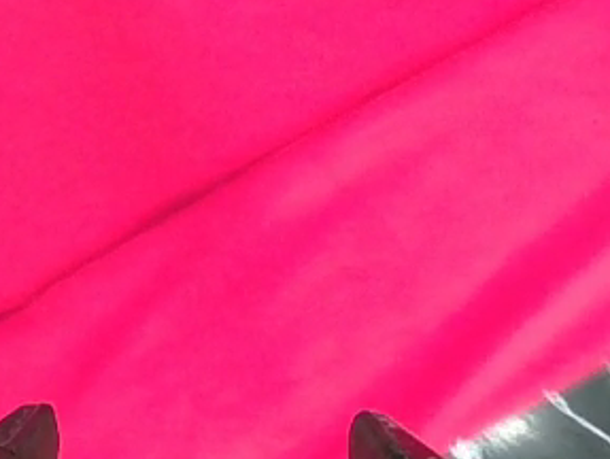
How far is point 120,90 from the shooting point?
25.0cm

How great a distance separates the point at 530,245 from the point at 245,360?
96mm

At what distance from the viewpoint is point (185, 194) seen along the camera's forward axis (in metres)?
0.259

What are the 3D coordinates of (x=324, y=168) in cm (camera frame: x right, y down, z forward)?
(0.5, -1.8, 25.9)

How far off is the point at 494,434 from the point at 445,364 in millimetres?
34

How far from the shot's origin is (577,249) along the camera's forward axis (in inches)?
10.52

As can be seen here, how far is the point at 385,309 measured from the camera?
0.265 metres

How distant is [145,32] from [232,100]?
3.2cm

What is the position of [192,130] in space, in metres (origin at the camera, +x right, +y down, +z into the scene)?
(-0.035, -0.030, 0.255)

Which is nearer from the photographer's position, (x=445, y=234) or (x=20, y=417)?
(x=20, y=417)

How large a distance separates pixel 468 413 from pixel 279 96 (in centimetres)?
12.0

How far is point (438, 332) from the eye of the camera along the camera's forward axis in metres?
0.268

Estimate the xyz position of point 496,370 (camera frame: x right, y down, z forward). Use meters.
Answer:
(0.062, 0.046, 0.273)

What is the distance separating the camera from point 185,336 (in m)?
0.264

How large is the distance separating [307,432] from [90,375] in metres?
0.074

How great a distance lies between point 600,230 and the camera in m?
0.267

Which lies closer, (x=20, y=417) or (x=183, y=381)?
(x=20, y=417)

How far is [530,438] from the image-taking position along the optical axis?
0.284 m

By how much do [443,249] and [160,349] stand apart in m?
0.095

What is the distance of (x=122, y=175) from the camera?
0.255 m

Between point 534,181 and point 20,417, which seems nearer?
point 20,417
